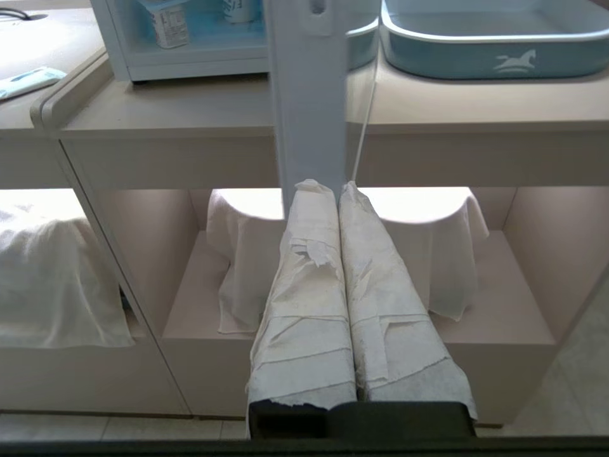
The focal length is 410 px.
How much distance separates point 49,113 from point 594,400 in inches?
57.20

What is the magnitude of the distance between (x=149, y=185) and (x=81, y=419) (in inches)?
35.35

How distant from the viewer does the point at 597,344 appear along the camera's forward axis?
1.280m

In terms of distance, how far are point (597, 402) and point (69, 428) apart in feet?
4.850

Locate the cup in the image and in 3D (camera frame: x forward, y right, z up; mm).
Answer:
(169, 23), at (583, -193, 291)

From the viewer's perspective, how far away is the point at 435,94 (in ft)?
1.897

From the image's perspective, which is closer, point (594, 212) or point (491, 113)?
point (491, 113)

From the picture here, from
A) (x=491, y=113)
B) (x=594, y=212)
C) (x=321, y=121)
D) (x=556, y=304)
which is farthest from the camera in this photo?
(x=556, y=304)

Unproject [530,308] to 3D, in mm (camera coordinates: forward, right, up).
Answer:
(900, 492, -174)

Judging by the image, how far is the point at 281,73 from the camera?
0.247m

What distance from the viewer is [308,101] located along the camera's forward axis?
0.844 feet

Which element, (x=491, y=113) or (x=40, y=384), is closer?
(x=491, y=113)

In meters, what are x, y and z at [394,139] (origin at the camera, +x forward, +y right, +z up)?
(0.532, 0.116, 0.114)

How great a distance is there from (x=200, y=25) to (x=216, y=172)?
271mm

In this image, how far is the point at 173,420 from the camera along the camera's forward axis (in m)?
1.137

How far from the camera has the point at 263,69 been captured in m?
0.620

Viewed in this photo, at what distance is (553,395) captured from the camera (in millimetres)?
1167

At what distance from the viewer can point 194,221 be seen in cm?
108.7
